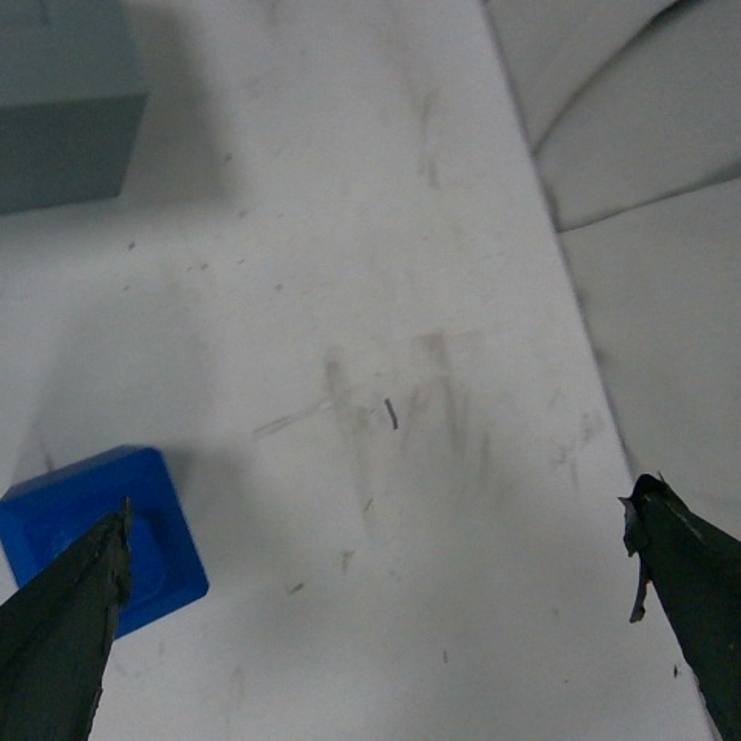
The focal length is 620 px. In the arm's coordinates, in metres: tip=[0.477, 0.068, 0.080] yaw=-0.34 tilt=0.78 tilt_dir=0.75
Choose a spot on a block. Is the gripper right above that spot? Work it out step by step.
Block: pixel (67, 500)
Spot straight below the gripper: (154, 486)
Offset right in the picture ≈ -0.039 m
Offset up in the picture ≈ -0.002 m
Picture right, in the arm's axes = (cos(yaw), sin(yaw)) = (cos(-0.34), sin(-0.34)) = (0.943, -0.333)
Picture up, in the arm's axes = (-sin(yaw), cos(yaw)) = (0.333, 0.943)
Move = offset right × picture right + offset up × picture up = -0.039 × (0.943, -0.333) + (-0.002) × (0.333, 0.943) = (-0.037, 0.011) m
New position = tip + move = (0.477, 0.068) + (-0.037, 0.011) = (0.440, 0.079) m
Length of the move = √((-0.037)² + 0.011²) = 0.039 m
Lined up (within 0.02 m)? 0.039 ≥ 0.02, so no
